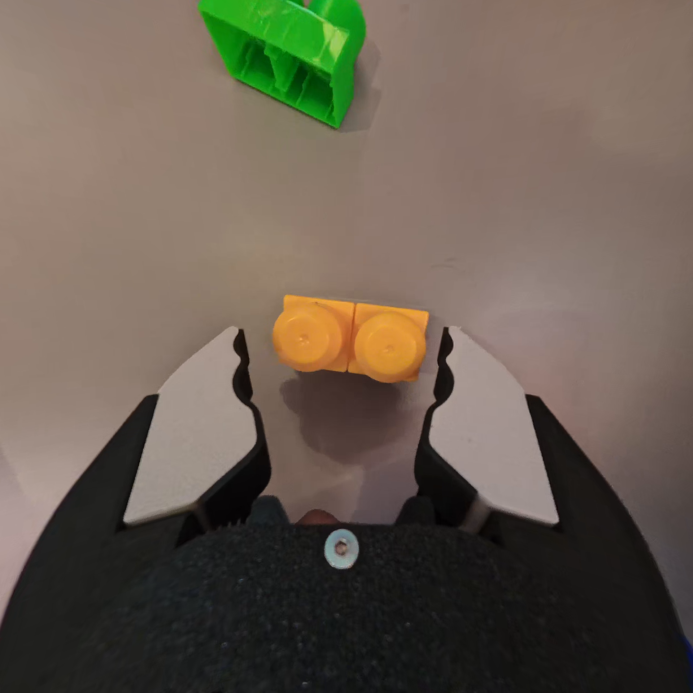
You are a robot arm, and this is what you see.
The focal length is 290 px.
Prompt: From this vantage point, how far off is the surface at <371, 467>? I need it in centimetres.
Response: 17.5 cm

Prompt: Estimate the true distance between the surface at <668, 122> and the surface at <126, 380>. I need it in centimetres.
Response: 31.9 cm

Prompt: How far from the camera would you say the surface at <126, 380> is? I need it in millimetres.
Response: 181 mm

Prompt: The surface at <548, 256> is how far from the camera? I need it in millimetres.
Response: 151 mm

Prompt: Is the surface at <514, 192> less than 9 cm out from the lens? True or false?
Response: false

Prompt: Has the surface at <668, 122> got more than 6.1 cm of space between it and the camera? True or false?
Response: true

